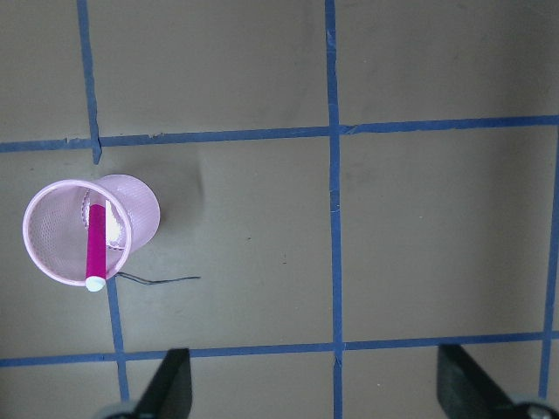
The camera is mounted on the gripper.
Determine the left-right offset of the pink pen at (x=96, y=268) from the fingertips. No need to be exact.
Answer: 0.16 metres to the left
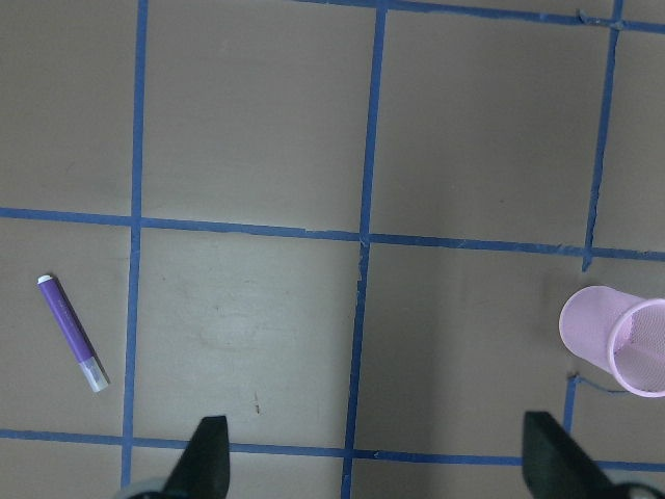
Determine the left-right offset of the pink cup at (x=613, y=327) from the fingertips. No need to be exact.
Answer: 0.23 metres to the right
